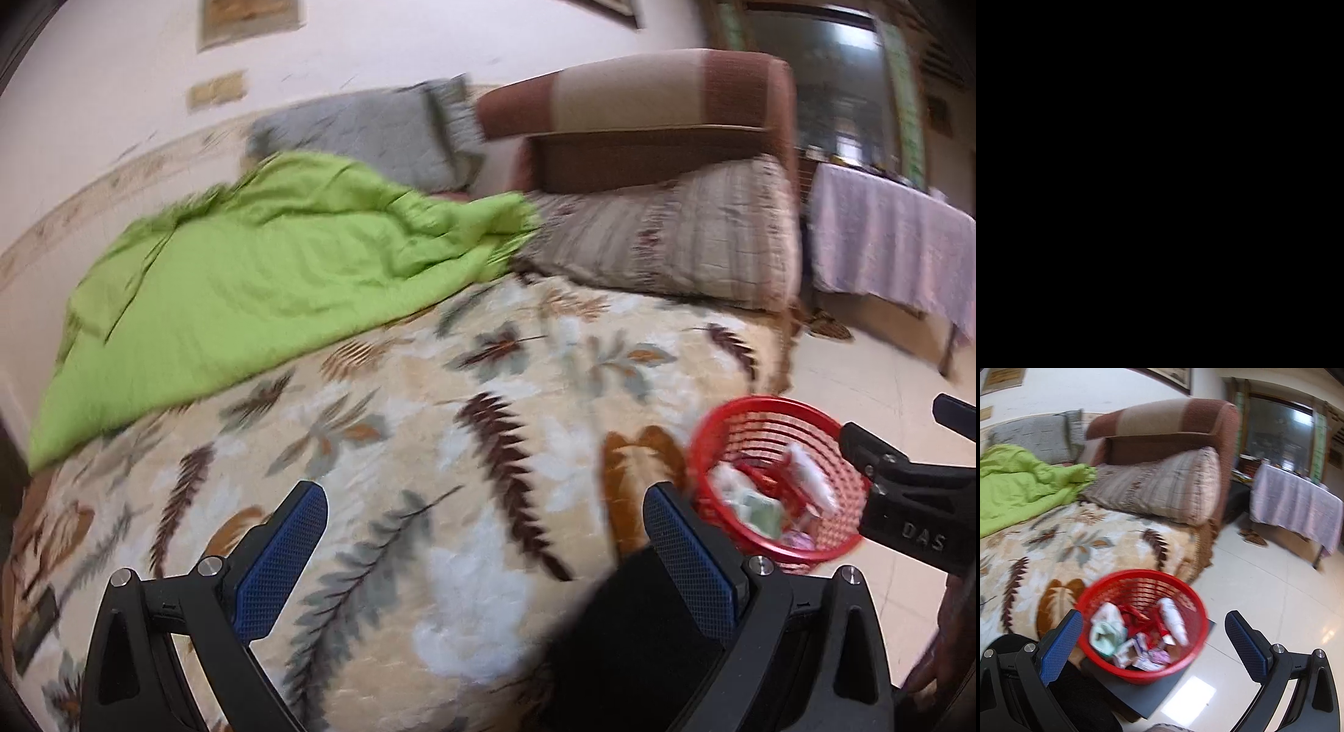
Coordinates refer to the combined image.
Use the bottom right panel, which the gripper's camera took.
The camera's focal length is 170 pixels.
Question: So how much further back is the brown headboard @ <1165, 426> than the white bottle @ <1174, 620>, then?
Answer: 12.4 in.

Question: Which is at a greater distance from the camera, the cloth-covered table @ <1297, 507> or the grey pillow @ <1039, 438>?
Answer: The cloth-covered table sits farther back.

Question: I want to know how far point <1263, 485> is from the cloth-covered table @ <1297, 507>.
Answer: ~15.9 in

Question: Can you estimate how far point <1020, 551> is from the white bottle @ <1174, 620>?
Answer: ~17.1 in

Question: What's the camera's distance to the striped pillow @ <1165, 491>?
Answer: The depth is 20.9 in.

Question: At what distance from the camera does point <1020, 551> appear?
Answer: 14.1 in from the camera.

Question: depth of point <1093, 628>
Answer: Close to 8.8 in.

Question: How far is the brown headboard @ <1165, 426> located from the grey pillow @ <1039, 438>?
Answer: approx 28.4 in

